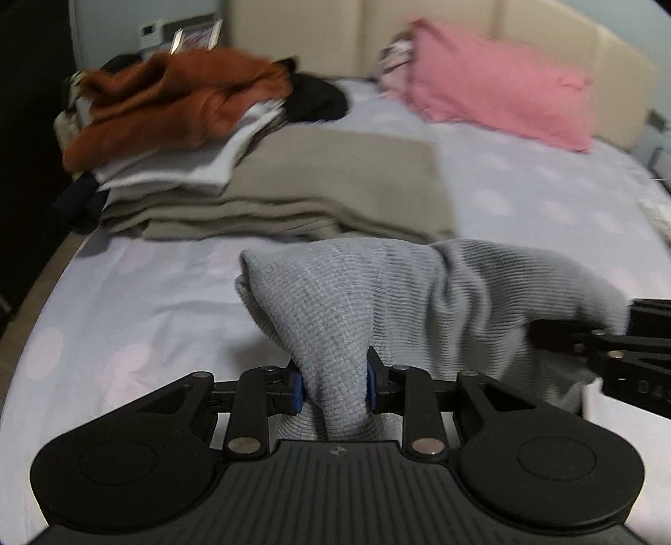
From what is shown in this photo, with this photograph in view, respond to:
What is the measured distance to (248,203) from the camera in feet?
1.02

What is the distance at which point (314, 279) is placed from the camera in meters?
0.12

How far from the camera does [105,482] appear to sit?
3.9 centimetres

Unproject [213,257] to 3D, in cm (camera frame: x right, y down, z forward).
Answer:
(-13.6, -2.6, 32.6)

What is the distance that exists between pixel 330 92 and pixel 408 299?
65.2cm

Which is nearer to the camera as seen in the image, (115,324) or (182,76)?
(182,76)

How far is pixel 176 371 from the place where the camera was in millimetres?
235

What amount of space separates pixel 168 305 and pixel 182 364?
72 millimetres

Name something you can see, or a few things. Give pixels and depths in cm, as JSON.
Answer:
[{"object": "grey ribbed knit garment", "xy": [403, 302], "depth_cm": 14.8}]

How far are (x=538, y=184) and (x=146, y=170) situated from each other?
2.106ft

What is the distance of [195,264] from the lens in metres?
0.32

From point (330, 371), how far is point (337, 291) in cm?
3.0

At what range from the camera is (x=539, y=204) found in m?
0.44

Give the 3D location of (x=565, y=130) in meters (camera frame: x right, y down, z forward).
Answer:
(0.712, -0.470, 0.698)

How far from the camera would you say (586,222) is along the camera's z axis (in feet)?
1.41

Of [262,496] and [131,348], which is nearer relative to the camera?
[262,496]

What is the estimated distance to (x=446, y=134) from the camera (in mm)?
609

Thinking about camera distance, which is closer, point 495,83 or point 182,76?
point 182,76
